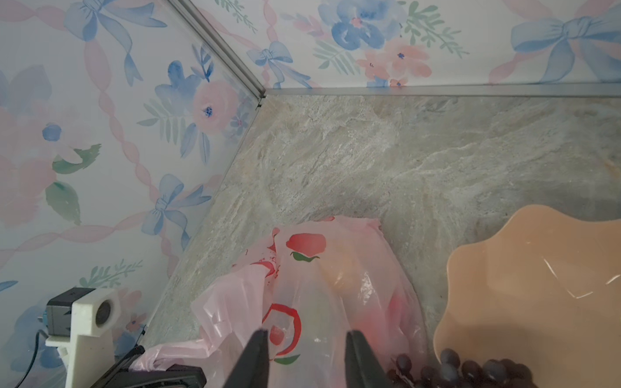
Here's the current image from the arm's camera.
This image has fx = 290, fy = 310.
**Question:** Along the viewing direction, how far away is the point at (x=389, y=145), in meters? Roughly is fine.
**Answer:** 0.55

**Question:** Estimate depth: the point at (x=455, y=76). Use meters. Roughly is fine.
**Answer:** 0.53

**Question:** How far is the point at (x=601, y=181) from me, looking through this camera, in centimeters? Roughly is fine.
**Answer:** 37

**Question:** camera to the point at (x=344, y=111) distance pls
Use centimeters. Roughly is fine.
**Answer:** 64

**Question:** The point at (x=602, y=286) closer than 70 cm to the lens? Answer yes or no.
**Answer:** Yes.

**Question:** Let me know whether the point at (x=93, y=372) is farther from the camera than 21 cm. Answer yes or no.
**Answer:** Yes.

